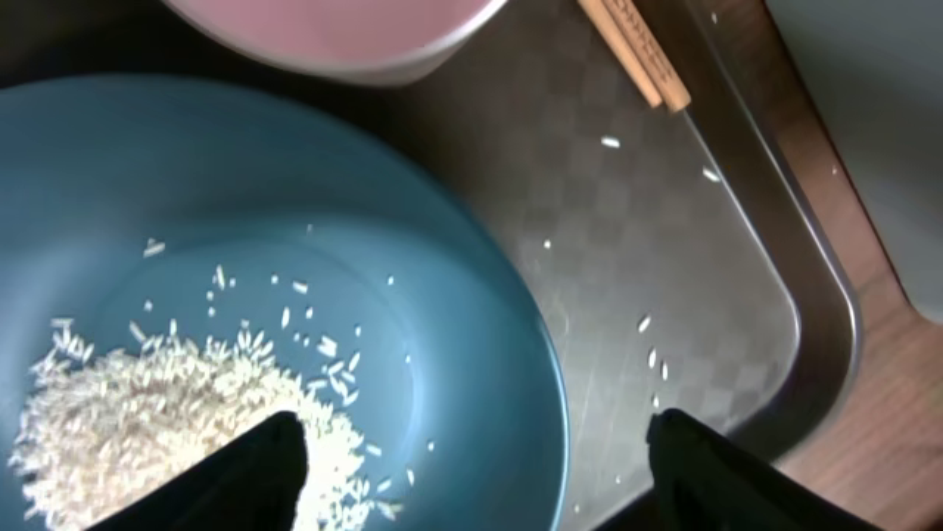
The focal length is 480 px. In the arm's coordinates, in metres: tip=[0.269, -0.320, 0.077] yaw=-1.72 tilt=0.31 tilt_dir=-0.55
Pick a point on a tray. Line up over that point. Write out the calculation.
Tray: at (724, 295)
Where the gripper would land: (446, 331)
Error right in the picture ≈ 0.109 m
Error up in the picture ≈ 0.007 m
Picture right, in the arm's axes = (cos(yaw), sin(yaw)) = (cos(-1.72), sin(-1.72)) = (-0.149, -0.989)
Picture up, in the arm's axes = (-sin(yaw), cos(yaw)) = (0.989, -0.149)
Move = error right × picture right + error up × picture up = 0.109 × (-0.149, -0.989) + 0.007 × (0.989, -0.149) = (-0.009, -0.109) m
New position = tip + move = (0.269, -0.320) + (-0.009, -0.109) = (0.260, -0.429) m
Length of the move = √((-0.009)² + (-0.109)²) = 0.109 m
Lined up already (within 0.02 m)? 0.109 ≥ 0.02, so no
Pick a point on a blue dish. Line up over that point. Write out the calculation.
Blue dish: at (295, 221)
Where the gripper would land: (446, 331)
Error right in the picture ≈ -0.048 m
Error up in the picture ≈ 0.037 m
Picture right, in the arm's axes = (cos(yaw), sin(yaw)) = (cos(-1.72), sin(-1.72)) = (-0.149, -0.989)
Picture up, in the arm's axes = (-sin(yaw), cos(yaw)) = (0.989, -0.149)
Move = error right × picture right + error up × picture up = -0.048 × (-0.149, -0.989) + 0.037 × (0.989, -0.149) = (0.044, 0.042) m
New position = tip + move = (0.269, -0.320) + (0.044, 0.042) = (0.313, -0.278) m
Length of the move = √(0.044² + 0.042²) = 0.061 m
Lined up already (within 0.02 m)? 0.061 ≥ 0.02, so no
